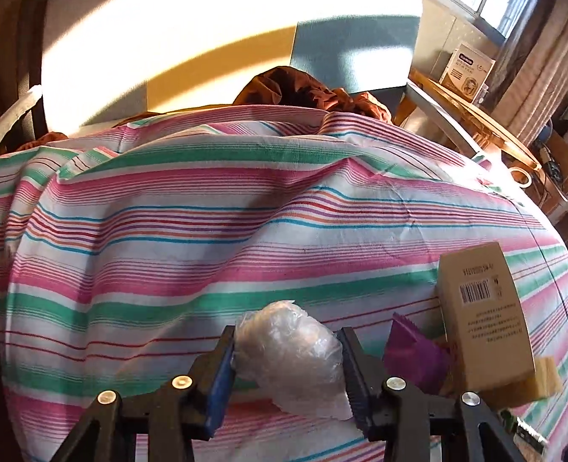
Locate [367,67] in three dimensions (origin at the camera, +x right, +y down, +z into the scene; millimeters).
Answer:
(236, -488, 629)

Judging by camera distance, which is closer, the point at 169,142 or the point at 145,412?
the point at 145,412

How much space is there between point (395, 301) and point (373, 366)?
0.107 meters

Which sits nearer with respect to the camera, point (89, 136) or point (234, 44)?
point (89, 136)

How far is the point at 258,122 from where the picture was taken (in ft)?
0.831

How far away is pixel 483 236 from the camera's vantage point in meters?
0.254

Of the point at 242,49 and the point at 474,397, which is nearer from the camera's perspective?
the point at 474,397

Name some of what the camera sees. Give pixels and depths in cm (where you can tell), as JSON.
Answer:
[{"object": "tan carton", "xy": [482, 311], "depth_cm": 12.3}, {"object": "purple packet", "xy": [415, 355], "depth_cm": 12.3}, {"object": "striped bedcover", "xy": [246, 229], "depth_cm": 17.9}, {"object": "yellow sponge", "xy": [544, 381]}, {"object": "crumpled clear plastic wad", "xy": [289, 366]}]

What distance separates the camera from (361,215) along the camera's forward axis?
0.219m

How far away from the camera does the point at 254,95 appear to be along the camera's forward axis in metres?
0.400

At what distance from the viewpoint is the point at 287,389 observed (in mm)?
90

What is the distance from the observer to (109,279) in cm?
13.8

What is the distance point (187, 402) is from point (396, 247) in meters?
0.195

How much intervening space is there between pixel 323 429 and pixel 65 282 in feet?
0.622

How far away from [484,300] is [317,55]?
703 mm

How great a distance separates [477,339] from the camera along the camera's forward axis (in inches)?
4.55

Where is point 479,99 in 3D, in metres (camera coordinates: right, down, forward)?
(0.957, -0.701, 0.903)

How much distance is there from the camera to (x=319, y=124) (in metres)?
0.261
